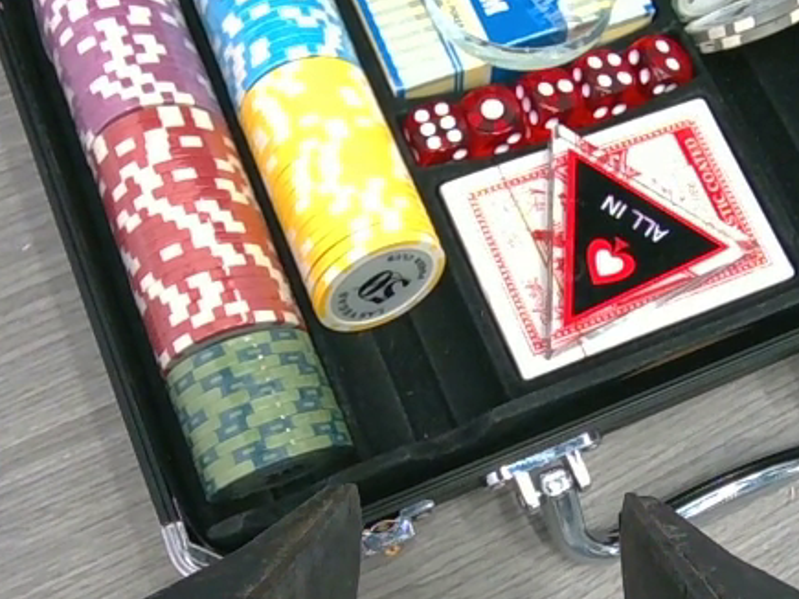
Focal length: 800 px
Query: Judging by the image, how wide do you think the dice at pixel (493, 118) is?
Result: 1.9 cm
